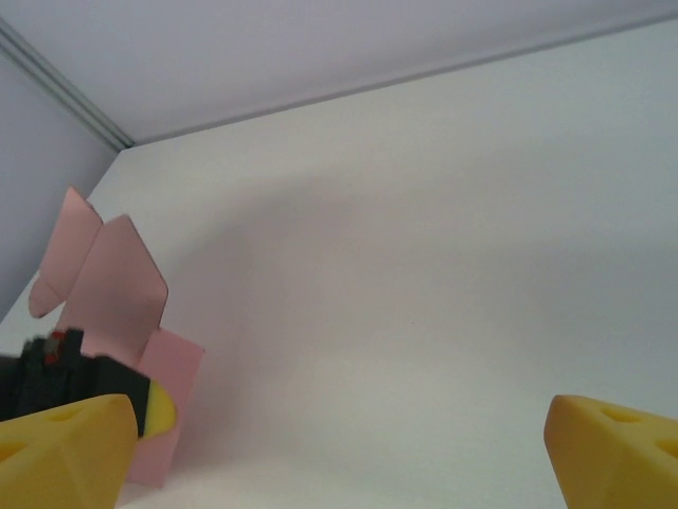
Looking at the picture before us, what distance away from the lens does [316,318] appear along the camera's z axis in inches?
15.37

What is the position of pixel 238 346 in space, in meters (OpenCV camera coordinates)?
(-0.102, 0.092, 0.414)

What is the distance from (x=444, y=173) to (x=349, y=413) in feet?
0.808

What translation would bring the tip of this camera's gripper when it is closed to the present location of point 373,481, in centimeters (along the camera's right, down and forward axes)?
(2.2, 12.4, 19.4)

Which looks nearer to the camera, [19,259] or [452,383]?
[452,383]

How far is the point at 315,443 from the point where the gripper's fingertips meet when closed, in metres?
0.256

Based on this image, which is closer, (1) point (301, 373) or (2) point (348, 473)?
(2) point (348, 473)

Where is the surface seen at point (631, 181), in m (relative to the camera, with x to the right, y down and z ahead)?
(0.229, -0.057, 0.322)

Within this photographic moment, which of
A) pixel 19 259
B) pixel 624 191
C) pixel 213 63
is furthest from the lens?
pixel 19 259

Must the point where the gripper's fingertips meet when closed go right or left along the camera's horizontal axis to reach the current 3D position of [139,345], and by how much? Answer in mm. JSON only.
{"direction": "left", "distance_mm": 155}

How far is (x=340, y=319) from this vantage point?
378 mm

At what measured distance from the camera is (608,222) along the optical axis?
314 mm

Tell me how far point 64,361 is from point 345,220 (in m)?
0.286

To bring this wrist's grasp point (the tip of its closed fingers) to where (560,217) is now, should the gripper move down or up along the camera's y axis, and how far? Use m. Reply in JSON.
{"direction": "up", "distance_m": 0.065}

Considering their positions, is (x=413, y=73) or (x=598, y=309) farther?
(x=413, y=73)

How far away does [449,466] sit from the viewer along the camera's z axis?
0.272 metres

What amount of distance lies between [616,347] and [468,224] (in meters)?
0.151

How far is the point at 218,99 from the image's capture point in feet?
2.355

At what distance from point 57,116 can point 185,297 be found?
0.561 meters

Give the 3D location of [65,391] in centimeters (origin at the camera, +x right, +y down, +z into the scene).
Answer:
(-15.8, 7.9, 23.5)

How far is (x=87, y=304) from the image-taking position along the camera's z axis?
13.12 inches

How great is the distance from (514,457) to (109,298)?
0.313 metres

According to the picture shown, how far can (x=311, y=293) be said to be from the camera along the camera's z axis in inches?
16.17

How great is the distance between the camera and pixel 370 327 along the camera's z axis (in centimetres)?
35.9

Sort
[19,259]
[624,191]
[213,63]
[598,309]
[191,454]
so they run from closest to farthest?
[598,309]
[624,191]
[191,454]
[213,63]
[19,259]

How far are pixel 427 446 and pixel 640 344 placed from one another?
153 millimetres

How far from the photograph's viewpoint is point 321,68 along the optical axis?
0.605 metres
